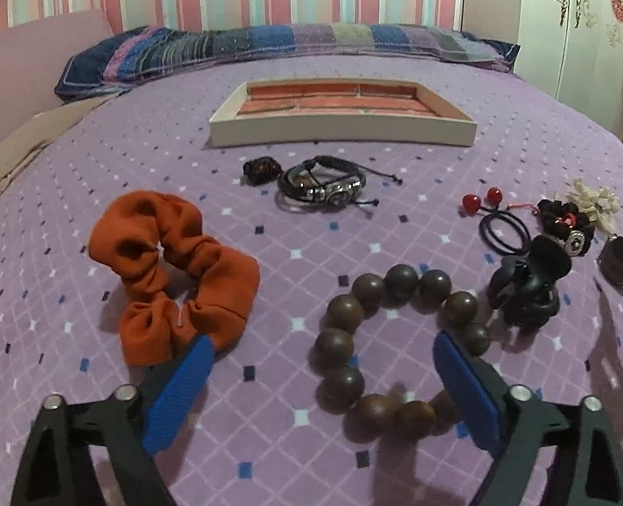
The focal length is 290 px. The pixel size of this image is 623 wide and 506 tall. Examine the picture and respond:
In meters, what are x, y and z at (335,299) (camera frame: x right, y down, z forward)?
(0.012, 0.024, 0.148)

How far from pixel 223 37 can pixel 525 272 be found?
1.275 meters

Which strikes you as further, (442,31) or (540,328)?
(442,31)

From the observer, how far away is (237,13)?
4.053 feet

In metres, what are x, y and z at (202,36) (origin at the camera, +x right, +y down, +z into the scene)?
(-0.497, -0.963, 0.980)

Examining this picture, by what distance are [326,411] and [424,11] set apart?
2.076 meters

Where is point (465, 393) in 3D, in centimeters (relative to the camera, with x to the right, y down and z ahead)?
(5.0, 4.6, 7.8)

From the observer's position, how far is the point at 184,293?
0.165 m

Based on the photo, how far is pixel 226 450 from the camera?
10.9 cm

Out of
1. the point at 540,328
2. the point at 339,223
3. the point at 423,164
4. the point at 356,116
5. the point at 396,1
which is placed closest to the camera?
the point at 540,328

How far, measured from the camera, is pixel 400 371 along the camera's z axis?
0.134 m

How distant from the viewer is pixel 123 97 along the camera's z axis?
0.724 m

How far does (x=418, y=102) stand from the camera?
1.496 ft

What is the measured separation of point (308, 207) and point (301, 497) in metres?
0.192

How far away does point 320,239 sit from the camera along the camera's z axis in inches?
7.79

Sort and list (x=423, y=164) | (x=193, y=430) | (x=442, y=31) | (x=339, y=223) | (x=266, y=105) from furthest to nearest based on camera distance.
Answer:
(x=442, y=31)
(x=266, y=105)
(x=423, y=164)
(x=339, y=223)
(x=193, y=430)

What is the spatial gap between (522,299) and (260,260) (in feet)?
0.511

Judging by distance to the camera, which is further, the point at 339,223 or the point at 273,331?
the point at 339,223

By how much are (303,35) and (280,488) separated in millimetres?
1256

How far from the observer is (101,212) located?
0.232 metres

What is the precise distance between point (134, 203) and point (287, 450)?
0.465 ft

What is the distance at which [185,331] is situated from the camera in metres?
0.126

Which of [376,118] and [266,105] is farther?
[266,105]
